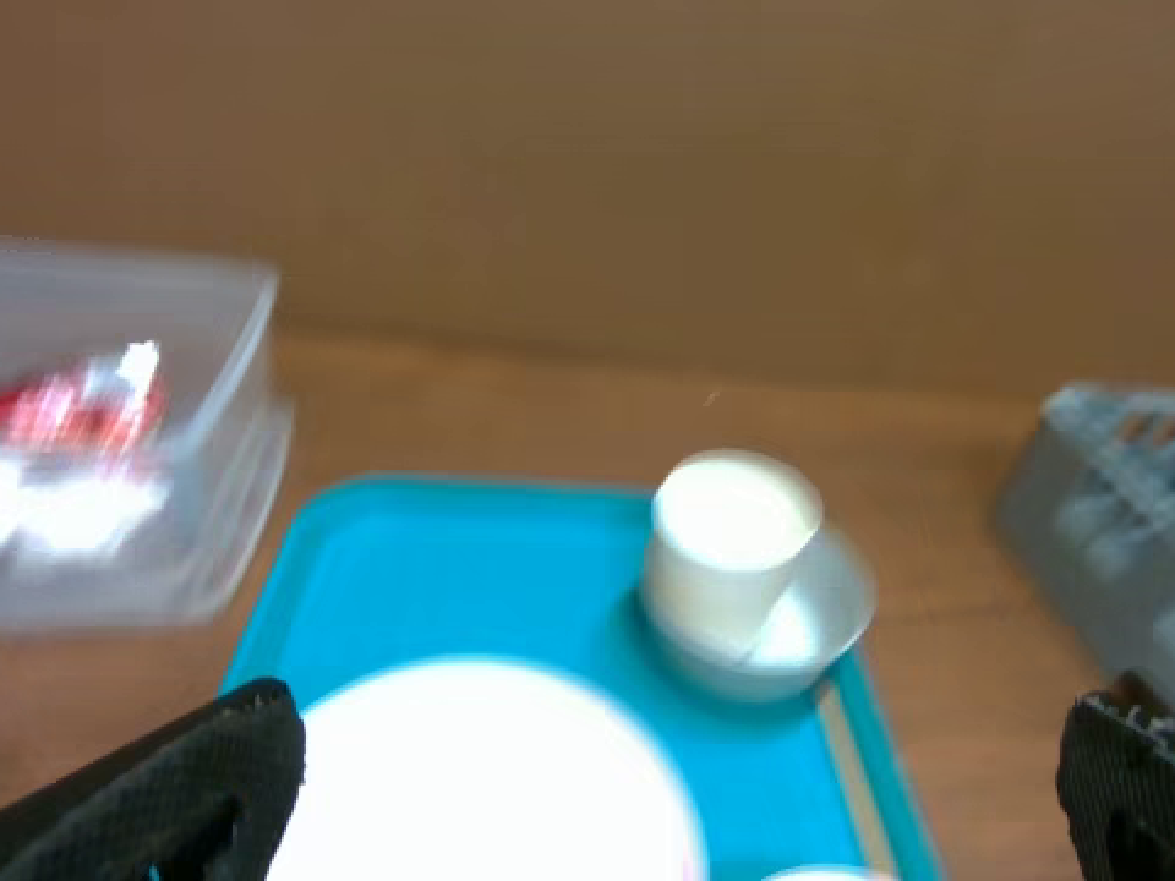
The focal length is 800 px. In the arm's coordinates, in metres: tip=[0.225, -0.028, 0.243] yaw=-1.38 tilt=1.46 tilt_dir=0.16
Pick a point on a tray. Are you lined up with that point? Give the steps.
Tray: pixel (429, 566)
Spot straight below the gripper: below the image
Offset right in the image ≈ -0.097 m
Offset up in the image ≈ 0.270 m
Image right, in the arm's axes = (cos(yaw), sin(yaw)) = (cos(-1.38), sin(-1.38)) = (0.190, -0.982)
Image up, in the arm's axes = (-sin(yaw), cos(yaw)) = (0.982, 0.190)
Move = offset right · image right + offset up · image up = -0.097 · (0.190, -0.982) + 0.270 · (0.982, 0.190) = (0.247, 0.147) m
Goal = tip + move = (0.225, -0.028) + (0.247, 0.147) = (0.472, 0.119) m
Distance to move = √(0.247² + 0.147²) = 0.287 m
Lined up (within 0.02 m)? 0.287 ≥ 0.02, so no
